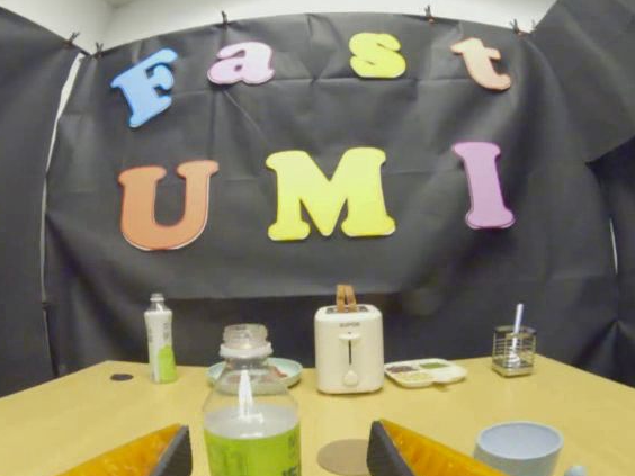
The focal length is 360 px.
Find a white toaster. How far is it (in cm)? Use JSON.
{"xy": [348, 349], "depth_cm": 59.0}
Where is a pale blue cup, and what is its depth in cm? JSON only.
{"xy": [518, 449], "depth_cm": 21.2}
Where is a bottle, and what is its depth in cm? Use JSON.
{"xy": [251, 447], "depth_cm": 17.4}
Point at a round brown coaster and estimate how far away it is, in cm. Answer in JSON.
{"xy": [342, 458], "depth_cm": 35.2}
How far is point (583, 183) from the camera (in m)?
0.768
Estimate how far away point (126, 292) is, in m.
0.950
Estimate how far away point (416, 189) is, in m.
0.876
